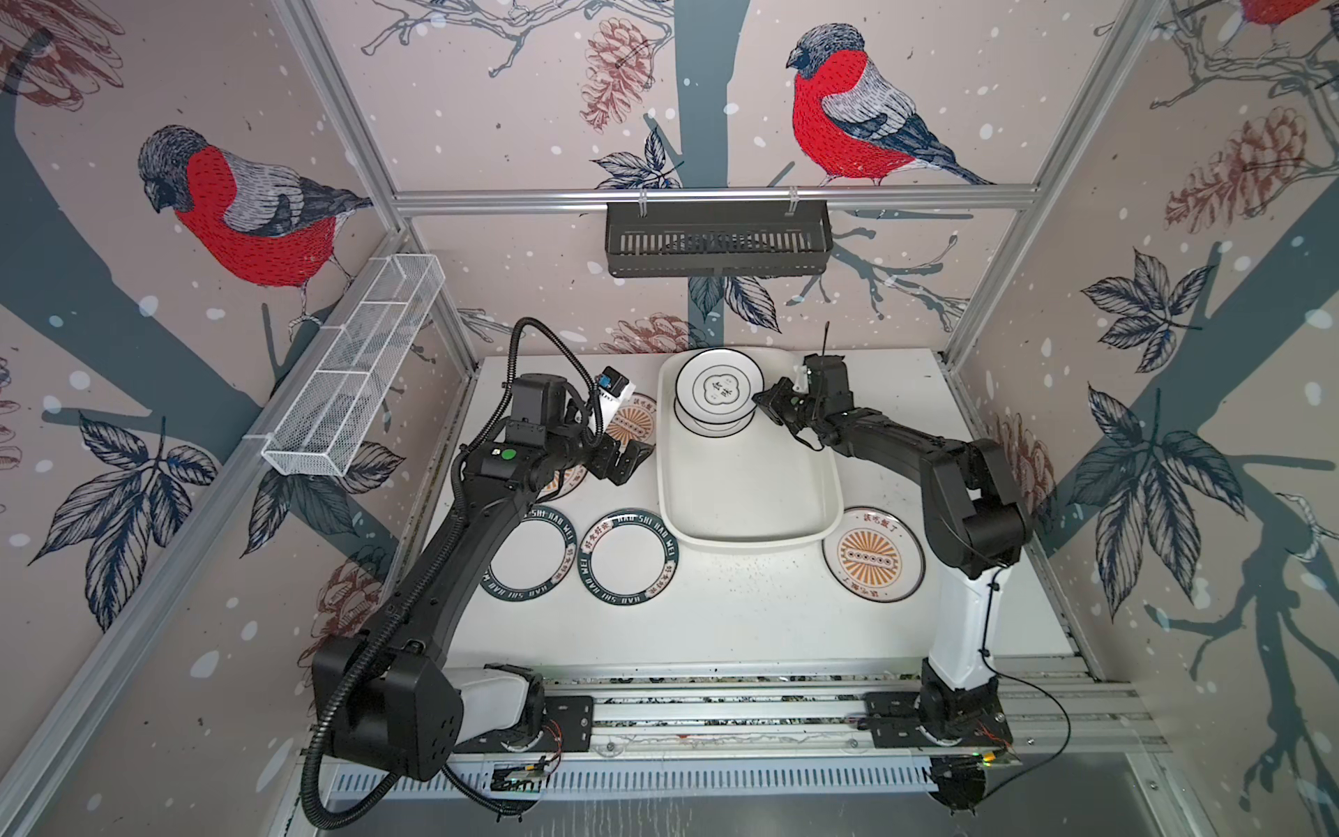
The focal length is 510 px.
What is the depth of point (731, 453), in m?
1.056
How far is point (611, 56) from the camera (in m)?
0.802
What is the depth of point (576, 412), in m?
0.725
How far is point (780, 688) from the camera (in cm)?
79.8
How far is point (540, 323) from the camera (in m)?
0.651
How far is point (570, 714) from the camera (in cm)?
75.3
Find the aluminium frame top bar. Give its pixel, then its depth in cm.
(962, 197), 94.0 cm
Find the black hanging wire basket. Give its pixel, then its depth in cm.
(641, 240), 95.6 cm
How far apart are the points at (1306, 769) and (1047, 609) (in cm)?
31.3
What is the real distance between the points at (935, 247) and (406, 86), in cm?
100.6
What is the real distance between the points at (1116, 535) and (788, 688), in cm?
56.4
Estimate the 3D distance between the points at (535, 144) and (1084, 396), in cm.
102.7
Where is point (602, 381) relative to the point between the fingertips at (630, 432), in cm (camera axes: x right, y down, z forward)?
-2.4, -7.5, -12.7
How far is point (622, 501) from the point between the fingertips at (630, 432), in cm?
24.3
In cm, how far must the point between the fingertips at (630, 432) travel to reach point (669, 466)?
24.5
